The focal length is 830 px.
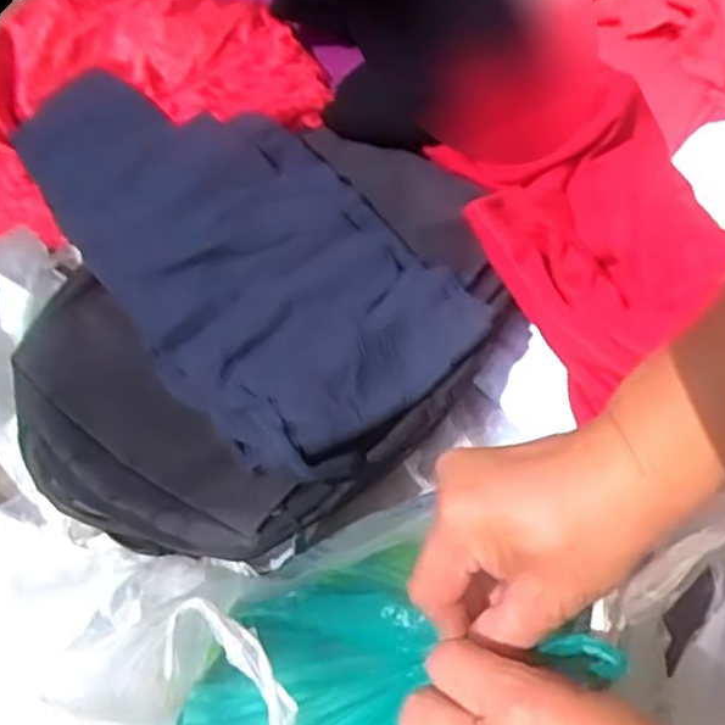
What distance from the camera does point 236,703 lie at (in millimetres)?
449

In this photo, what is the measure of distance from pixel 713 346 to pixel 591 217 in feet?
1.568

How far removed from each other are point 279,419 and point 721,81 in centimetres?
57.1

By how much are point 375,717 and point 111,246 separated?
40.4cm

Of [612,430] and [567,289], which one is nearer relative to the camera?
[612,430]

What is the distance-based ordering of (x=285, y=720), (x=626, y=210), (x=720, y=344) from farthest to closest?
(x=626, y=210)
(x=285, y=720)
(x=720, y=344)

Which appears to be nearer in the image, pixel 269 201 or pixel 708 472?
pixel 708 472

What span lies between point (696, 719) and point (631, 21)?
657mm

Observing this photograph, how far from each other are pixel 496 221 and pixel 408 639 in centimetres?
38.1

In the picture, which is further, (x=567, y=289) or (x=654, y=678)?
(x=567, y=289)

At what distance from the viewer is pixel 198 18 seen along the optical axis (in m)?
0.805

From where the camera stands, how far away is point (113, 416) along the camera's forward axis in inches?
23.64

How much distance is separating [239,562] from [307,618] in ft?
0.440

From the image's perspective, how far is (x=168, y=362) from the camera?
0.612 metres

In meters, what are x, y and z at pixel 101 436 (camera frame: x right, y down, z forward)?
(-0.186, 0.053, 0.591)

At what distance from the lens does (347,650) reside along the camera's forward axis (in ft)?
1.351

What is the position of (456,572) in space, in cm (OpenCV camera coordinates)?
(3.6, 8.1, 32.3)

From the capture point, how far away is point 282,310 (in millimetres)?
633

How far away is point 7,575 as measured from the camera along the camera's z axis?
0.567 metres

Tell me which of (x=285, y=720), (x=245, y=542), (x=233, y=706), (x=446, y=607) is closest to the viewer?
(x=446, y=607)

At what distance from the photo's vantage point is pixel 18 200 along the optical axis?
29.96 inches

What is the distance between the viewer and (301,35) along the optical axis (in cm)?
83.3

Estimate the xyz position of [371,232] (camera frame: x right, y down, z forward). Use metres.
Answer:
(0.007, -0.108, 0.688)
